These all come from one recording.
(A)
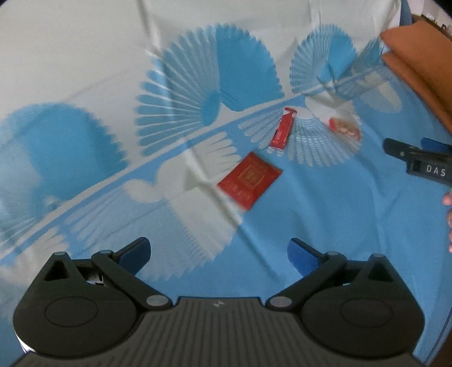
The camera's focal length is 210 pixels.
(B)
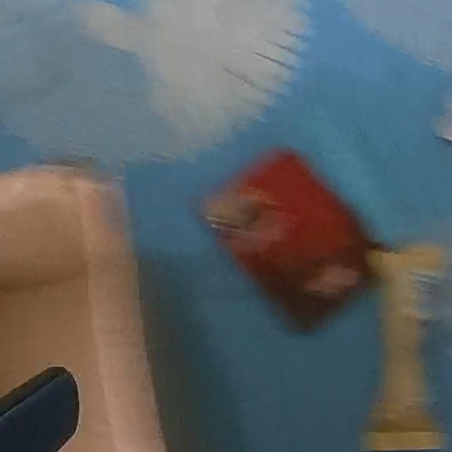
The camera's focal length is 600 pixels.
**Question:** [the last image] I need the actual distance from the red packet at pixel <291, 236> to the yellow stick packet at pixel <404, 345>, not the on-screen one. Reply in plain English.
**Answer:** That's roughly 97mm.

